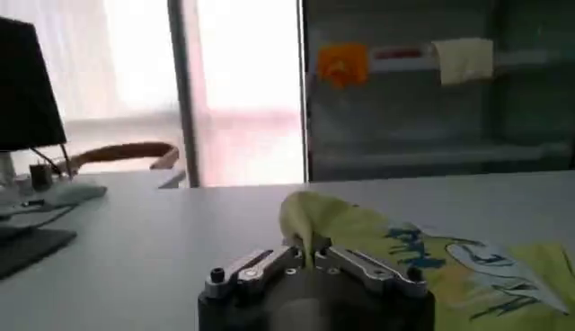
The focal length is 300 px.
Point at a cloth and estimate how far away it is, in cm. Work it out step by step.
Pixel: (464, 54)
Endpoints: (439, 63), (493, 56)
Size in pixels = √((493 - 439)² + (63 - 56)²) = 54 px
True size ≈ 19.7 cm
Distance from the camera = focal length × true size / size in pixels = 300 × 19.7 / 54 = 109.4 cm
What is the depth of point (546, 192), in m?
0.504
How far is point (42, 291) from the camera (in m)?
0.303
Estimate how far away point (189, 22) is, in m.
1.669
